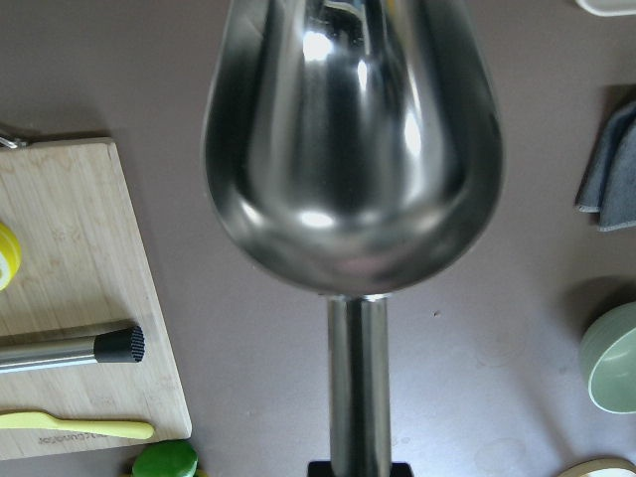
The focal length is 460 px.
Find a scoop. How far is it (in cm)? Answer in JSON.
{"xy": [354, 138], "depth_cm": 10.3}
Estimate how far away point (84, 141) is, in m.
0.344
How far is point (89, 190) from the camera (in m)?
0.356
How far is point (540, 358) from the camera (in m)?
0.518
